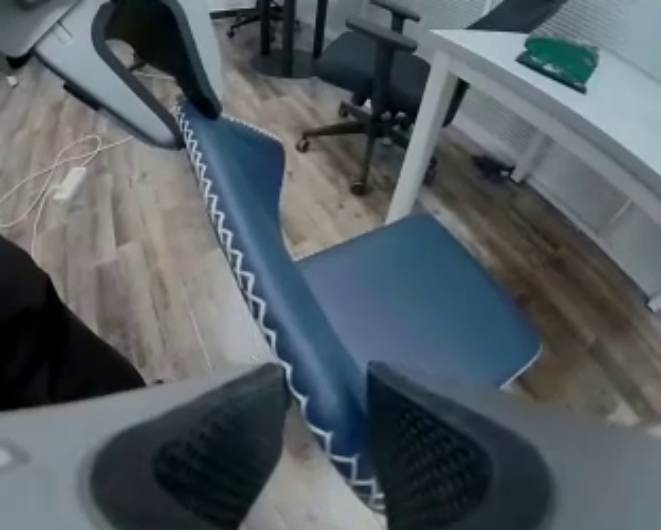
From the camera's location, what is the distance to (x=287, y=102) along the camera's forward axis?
170.1cm

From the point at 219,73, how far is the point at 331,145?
4.652 feet

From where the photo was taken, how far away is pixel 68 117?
1.431m

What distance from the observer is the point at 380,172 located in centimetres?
143.0

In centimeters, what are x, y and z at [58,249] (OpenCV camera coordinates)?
(-103.4, -2.2, 99.9)

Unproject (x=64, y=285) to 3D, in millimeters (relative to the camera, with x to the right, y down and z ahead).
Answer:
(-923, 104, 933)

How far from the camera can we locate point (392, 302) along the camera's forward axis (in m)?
0.593

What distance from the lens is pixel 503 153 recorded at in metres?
1.596

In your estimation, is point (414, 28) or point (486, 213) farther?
point (414, 28)

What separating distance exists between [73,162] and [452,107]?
5.805ft

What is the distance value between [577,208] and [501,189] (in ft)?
1.355

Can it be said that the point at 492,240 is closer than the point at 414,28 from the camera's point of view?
Yes

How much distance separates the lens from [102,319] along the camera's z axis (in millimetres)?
901

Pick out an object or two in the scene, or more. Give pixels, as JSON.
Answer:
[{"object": "backrest", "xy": [251, 217]}]

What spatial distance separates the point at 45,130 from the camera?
1353mm

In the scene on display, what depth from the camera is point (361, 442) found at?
0.116 m

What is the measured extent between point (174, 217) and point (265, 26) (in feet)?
5.725

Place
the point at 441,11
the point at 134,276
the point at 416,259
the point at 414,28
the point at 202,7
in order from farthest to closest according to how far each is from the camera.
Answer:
1. the point at 414,28
2. the point at 441,11
3. the point at 134,276
4. the point at 416,259
5. the point at 202,7
